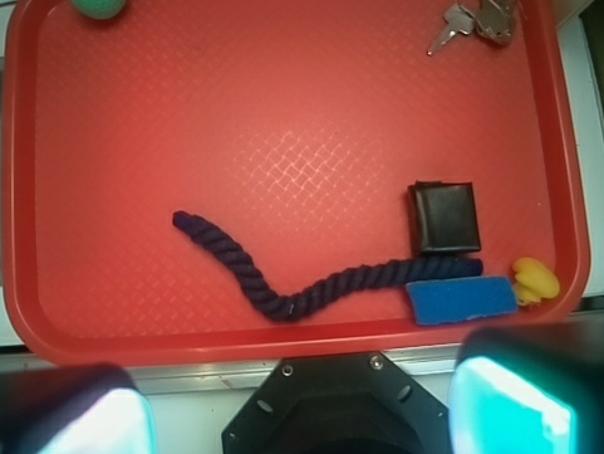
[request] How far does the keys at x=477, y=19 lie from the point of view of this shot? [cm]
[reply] 30.6
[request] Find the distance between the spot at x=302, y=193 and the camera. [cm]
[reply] 29.5
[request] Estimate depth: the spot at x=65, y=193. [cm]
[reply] 29.3
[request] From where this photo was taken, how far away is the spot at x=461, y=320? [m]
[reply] 0.275
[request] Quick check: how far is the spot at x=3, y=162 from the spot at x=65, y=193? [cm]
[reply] 4.9
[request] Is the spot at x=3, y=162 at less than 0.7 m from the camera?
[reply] Yep.
